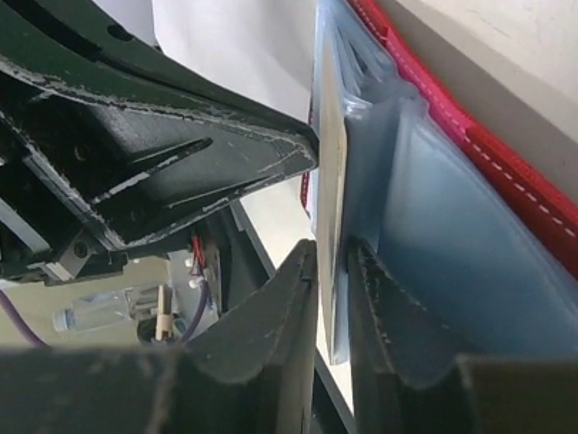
Query: depth of pixel column 2, row 12
Answer in cm. Use a full sentence.
Result: In camera coordinates, pixel column 2, row 12 has a depth of 17.2 cm.
Query: Answer this for the image: pixel column 507, row 26 closer to the camera than pixel column 281, row 206?
Result: yes
Query: Looking at this photo, is pixel column 334, row 406 or pixel column 410, row 37 farther from where the picture was taken? Use a full sentence.
Result: Ranking pixel column 334, row 406 and pixel column 410, row 37 by depth, the farther comes out as pixel column 334, row 406.
Query: Can you tell how far pixel column 3, row 317 is from the camera (cm)? Use a full sentence.
Result: The scene depth at pixel column 3, row 317 is 85.3 cm.
Query: I want to know how far pixel column 123, row 326 is from the camera. Answer in cm. Use a full sentence.
Result: The distance from the camera to pixel column 123, row 326 is 92.0 cm.
Query: How far is pixel column 410, row 37 located from pixel column 3, row 317 (cm)? Use a full sentence.
Result: The real-world distance between pixel column 410, row 37 and pixel column 3, row 317 is approximately 86.0 cm.
